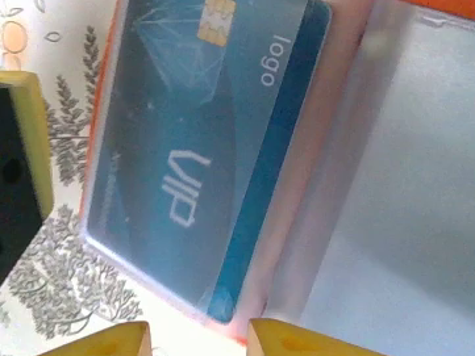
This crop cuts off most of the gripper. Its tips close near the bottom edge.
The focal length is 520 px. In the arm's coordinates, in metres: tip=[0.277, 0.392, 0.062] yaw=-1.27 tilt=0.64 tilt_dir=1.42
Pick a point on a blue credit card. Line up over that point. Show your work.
Blue credit card: pixel (220, 47)
Going straight down, the gripper lands at: (287, 270)
Gap right in the picture ≈ -0.016 m
Gap up in the picture ≈ 0.054 m
Picture right, in the arm's axes = (cos(yaw), sin(yaw)) = (cos(-1.27), sin(-1.27)) = (0.296, -0.955)
Picture up, in the arm's axes = (-sin(yaw), cos(yaw)) = (0.955, 0.296)
Move = gap right × picture right + gap up × picture up = -0.016 × (0.296, -0.955) + 0.054 × (0.955, 0.296) = (0.047, 0.031) m
Goal = tip + move = (0.277, 0.392) + (0.047, 0.031) = (0.324, 0.423) m
Distance to move = √(0.047² + 0.031²) = 0.056 m
Already lined up (within 0.02 m)? 0.056 ≥ 0.02, so no
